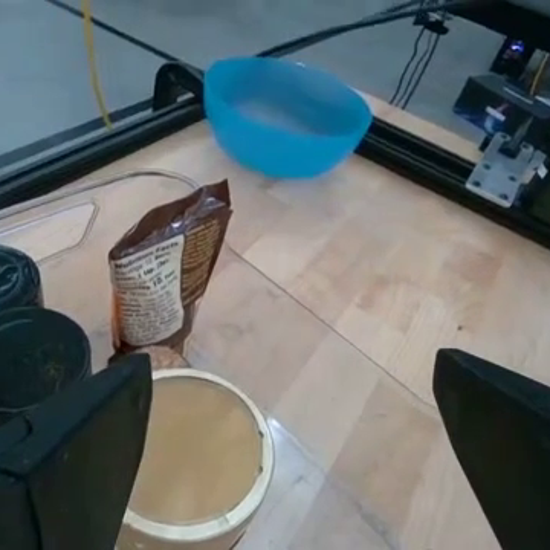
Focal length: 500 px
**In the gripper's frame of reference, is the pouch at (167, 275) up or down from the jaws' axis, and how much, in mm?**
25 millimeters down

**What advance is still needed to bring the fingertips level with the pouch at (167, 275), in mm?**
131 millimeters

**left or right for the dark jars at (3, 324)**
Left

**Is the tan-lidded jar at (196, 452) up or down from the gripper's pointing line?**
Down

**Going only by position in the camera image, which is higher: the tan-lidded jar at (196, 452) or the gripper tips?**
The gripper tips

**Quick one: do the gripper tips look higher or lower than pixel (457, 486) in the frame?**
Higher

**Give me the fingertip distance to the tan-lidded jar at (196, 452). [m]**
0.06 meters

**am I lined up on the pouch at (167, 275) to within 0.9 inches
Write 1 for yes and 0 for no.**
0

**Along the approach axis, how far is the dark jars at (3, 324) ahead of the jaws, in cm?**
6 centimeters

